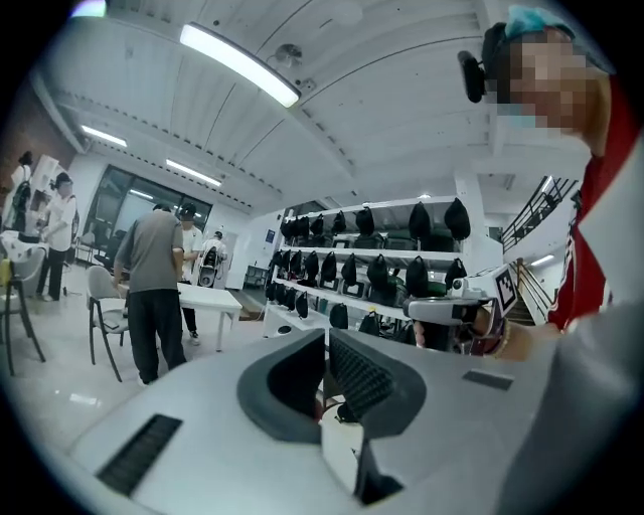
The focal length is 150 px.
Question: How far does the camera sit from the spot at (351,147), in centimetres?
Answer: 178cm.

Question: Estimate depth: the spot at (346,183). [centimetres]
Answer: 237cm.

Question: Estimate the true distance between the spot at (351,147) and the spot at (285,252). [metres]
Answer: 1.66m.

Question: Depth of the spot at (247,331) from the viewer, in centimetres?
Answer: 220cm.

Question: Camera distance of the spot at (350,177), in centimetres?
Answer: 214cm.

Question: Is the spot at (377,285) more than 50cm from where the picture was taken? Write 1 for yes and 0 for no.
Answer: 1

